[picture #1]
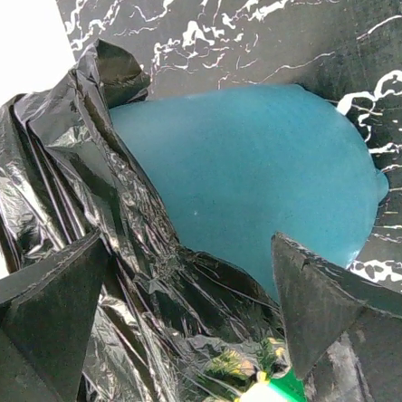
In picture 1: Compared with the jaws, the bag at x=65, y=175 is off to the left.
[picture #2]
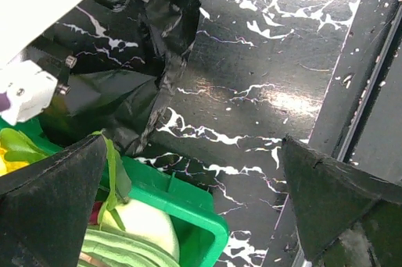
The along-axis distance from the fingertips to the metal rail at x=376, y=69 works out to 113 millimetres.
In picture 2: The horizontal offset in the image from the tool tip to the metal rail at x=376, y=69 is 160 millimetres to the right.
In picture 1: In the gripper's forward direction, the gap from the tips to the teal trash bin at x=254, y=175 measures 57 millimetres.
